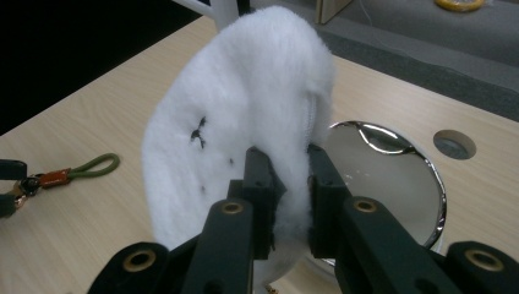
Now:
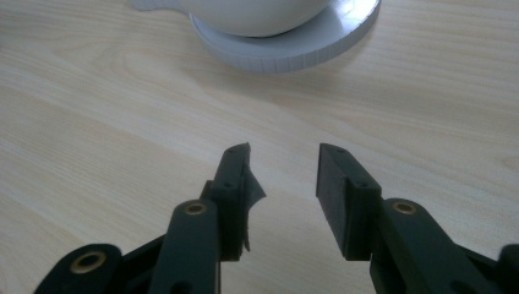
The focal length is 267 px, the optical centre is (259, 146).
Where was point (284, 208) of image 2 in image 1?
out of view
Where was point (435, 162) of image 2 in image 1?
out of view
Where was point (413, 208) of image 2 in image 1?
on the gripper
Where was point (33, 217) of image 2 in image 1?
out of view
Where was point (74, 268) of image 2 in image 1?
on the gripper
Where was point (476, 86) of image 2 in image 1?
out of view
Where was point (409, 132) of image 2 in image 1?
out of view
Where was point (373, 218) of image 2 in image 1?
on the gripper
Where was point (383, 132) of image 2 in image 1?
out of view
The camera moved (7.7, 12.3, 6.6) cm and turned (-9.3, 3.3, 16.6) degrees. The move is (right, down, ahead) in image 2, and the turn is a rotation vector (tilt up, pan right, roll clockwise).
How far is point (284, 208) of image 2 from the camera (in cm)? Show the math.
In image 1: out of view, so can't triangulate
Depth by eye ≈ 16.3 cm
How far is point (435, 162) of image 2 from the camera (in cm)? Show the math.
In image 1: out of view, so can't triangulate
Depth by eye ≈ 15.8 cm
